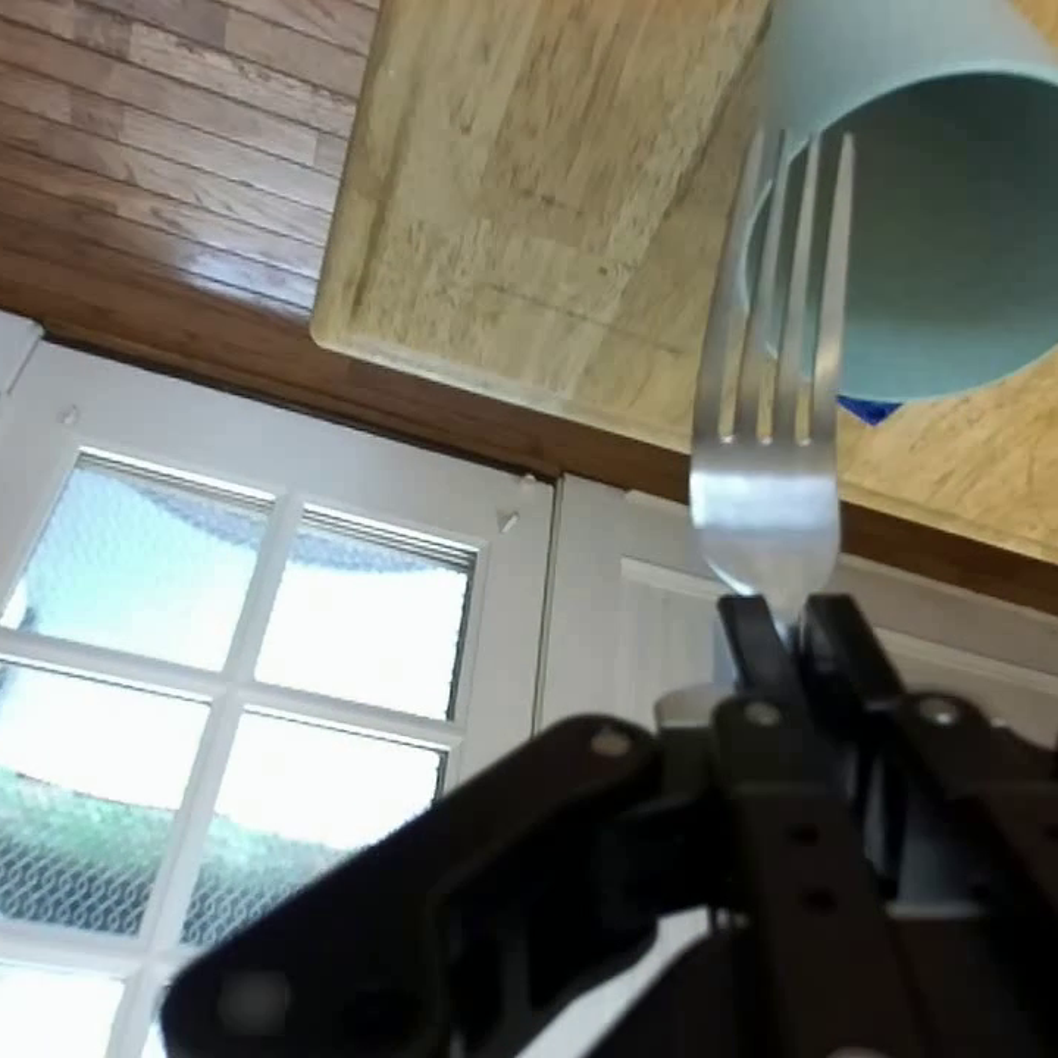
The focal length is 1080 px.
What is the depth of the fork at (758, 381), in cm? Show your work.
Actual size ≈ 2.6 cm
Endpoints: (696, 379), (839, 385)
Size in the image = √((839 − 696)² + (385 − 379)²) = 143 px
Distance = focal length × actual size ÷ size in the image = 1080 × 2.6 ÷ 143 = 19.6 cm
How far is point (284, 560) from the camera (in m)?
1.61
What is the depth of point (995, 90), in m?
0.29
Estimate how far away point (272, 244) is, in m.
1.53
